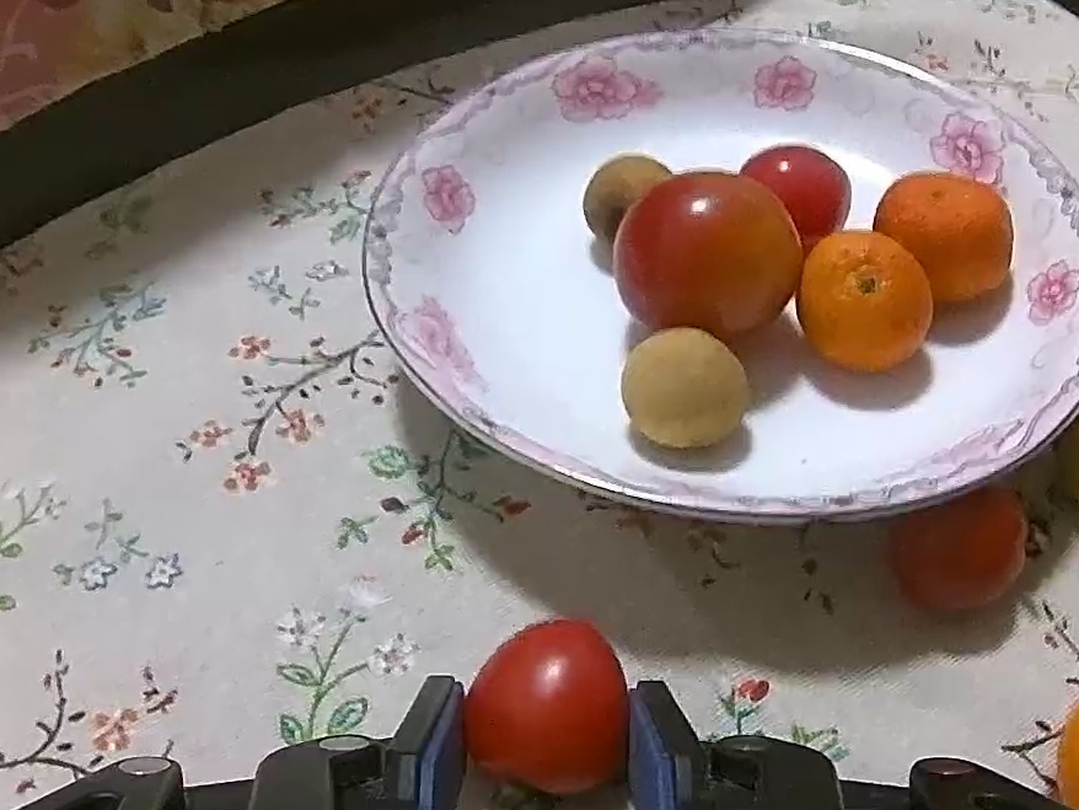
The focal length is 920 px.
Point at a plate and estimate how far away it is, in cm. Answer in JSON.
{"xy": [503, 316], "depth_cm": 21.9}
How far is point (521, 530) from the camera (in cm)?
19.5
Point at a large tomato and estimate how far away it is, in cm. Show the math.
Position in the image: (708, 250)
Edges: (615, 240), (801, 266)
Size in the image = √((801 - 615)² + (266 - 240)²) = 188 px
True size ≈ 4.1 cm
Depth = focal length · true size / size in the image = 920 · 4.1 / 188 = 20.1 cm
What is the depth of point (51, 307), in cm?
25.5
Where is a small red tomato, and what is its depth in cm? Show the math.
Position in the image: (551, 699)
Edges: (545, 622), (545, 792)
Size in the image = 792 - 622 = 170 px
True size ≈ 2.8 cm
Depth = focal length · true size / size in the image = 920 · 2.8 / 170 = 15.2 cm
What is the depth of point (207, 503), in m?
0.205
